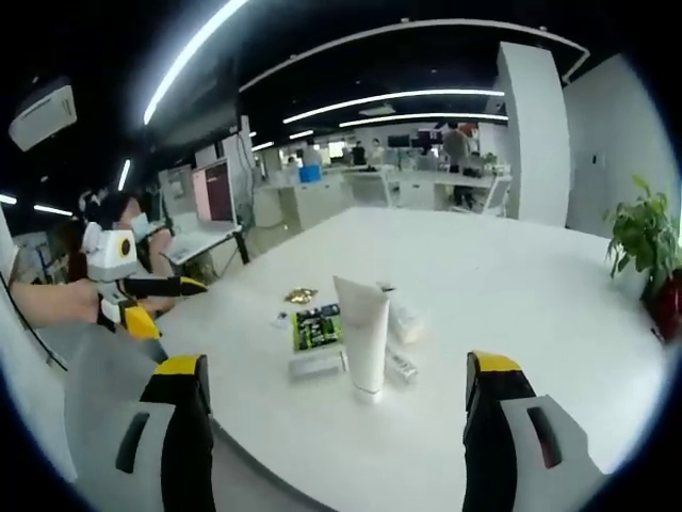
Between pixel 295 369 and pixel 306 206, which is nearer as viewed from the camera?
pixel 295 369

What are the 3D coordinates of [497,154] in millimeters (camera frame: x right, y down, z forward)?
(3765, -2429, 3914)

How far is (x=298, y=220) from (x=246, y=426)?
3.803 m

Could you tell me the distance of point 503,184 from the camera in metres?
1.394

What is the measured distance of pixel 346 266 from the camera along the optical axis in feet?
2.147

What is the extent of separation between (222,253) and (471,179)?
2916 mm

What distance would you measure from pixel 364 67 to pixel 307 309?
4.261m

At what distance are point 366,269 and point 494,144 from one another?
5.568 m

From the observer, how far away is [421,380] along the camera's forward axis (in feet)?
0.927

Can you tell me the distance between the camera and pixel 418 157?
3.846 metres

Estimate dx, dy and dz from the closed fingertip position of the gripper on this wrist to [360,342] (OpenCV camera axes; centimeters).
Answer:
(1.3, 3.2, 9.1)

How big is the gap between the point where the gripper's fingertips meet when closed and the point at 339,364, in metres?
0.210

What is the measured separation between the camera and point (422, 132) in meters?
4.297

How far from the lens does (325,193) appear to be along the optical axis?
2.873 m

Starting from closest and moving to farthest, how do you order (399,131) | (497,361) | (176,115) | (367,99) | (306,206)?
(497,361) → (176,115) → (306,206) → (367,99) → (399,131)

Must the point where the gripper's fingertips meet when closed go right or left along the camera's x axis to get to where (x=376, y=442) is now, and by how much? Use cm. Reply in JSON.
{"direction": "right", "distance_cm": 3.8}

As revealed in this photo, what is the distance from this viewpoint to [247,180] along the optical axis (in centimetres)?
414.8

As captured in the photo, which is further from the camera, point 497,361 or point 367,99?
point 367,99

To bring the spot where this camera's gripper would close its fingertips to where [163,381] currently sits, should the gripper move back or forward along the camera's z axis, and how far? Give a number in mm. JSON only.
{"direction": "back", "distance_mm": 66}

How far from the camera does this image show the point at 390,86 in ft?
11.700

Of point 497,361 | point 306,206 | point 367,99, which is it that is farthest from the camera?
point 367,99

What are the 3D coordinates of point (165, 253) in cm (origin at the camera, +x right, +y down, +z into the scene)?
(-59.9, -1.5, 62.7)

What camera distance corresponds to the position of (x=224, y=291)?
0.600 meters

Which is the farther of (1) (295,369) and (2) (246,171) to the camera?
(2) (246,171)

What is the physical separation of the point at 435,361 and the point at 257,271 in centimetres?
57.9

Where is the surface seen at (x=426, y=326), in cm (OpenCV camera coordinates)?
(16.6, 12.8, 38.2)

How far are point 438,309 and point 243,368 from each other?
1.278ft
